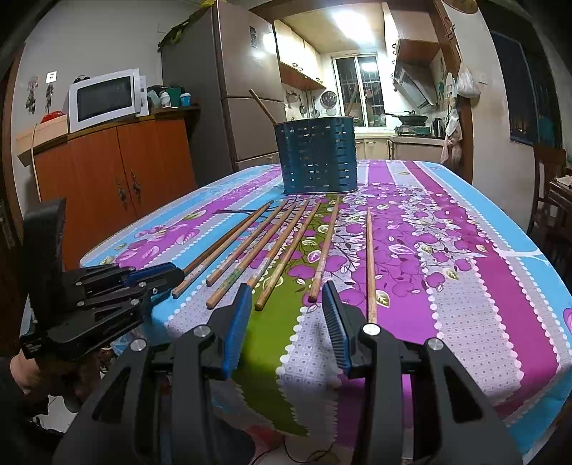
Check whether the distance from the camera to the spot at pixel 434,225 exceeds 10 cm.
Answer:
yes
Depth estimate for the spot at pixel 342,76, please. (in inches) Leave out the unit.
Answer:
111.7
